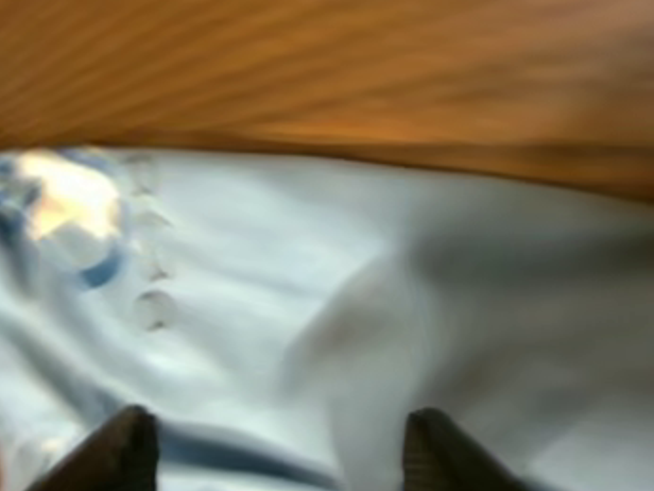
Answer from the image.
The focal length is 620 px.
### Does aligning the hand with the grey garment at (647, 342) involve moving right? Answer yes or no.
Yes

### What's the along-axis gap between the gripper tips and the grey garment at (647, 342) in cm? Leave out the unit.
2.7

